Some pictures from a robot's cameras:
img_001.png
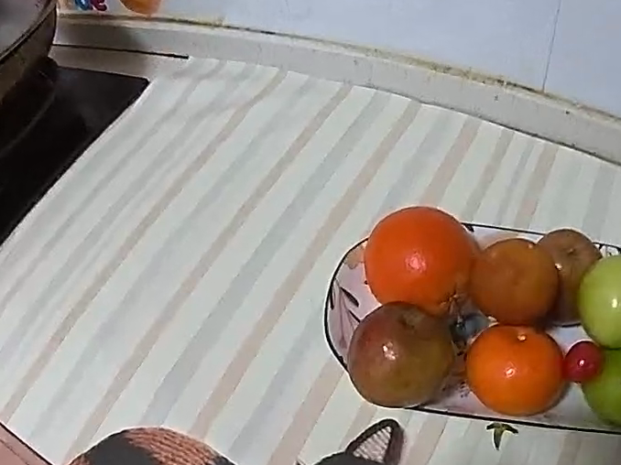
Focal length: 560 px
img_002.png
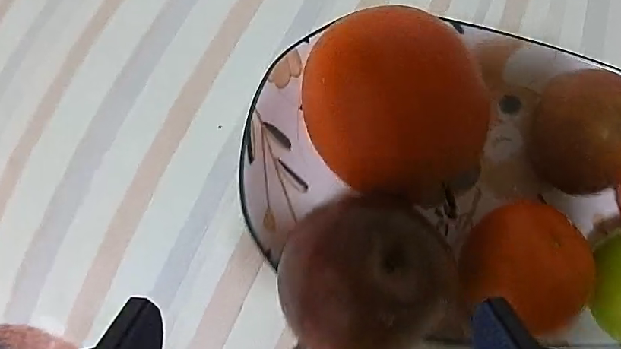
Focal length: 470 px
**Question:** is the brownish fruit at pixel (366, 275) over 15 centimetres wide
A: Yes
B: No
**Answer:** B

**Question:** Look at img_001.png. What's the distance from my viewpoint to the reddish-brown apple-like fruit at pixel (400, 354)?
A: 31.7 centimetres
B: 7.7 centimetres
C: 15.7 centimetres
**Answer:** A

